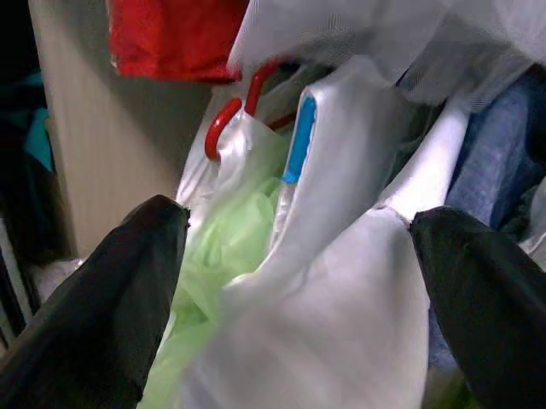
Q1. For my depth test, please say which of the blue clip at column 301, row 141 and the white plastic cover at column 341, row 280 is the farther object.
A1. Between the white plastic cover at column 341, row 280 and the blue clip at column 301, row 141, the one that lies farther from the camera is the blue clip.

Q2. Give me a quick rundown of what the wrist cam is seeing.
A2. Two dark gripper fingers reach in from the left and right over a crowded pile of soft, crumpled fabric or plastic. Most of it is white, with some pale green, a red item up top and dark blue material on the right. A flat beige surface runs down the left side.

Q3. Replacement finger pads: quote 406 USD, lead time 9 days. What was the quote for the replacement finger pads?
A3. The finger pads were quoted at 406 USD.

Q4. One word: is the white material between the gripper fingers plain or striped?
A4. Plain

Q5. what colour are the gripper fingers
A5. Black

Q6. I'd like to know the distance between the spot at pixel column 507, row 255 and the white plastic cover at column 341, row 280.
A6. A straight line from the spot at pixel column 507, row 255 to the white plastic cover at column 341, row 280 would be 4.8 centimetres long.

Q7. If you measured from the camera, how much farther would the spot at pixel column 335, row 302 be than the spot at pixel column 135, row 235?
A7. Along the depth axis, the spot at pixel column 335, row 302 lies beyond the spot at pixel column 135, row 235 by 3.3 centimetres.

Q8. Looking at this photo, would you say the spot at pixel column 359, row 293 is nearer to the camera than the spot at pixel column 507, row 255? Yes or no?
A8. No.

